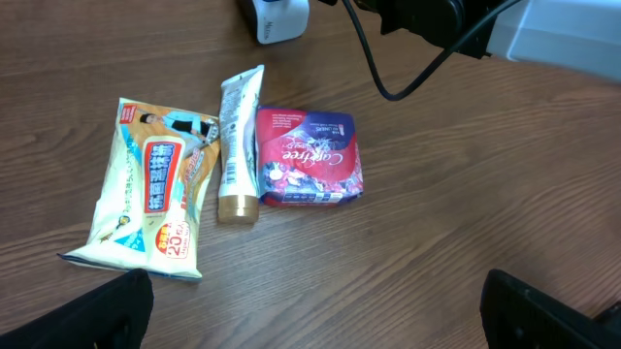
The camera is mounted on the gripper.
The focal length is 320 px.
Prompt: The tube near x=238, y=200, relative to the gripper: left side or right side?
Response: Left.

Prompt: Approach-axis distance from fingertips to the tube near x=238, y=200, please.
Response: 23.8 centimeters.

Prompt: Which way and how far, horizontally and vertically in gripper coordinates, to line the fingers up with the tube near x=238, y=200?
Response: Left 8.3 centimeters; down 11.1 centimeters.

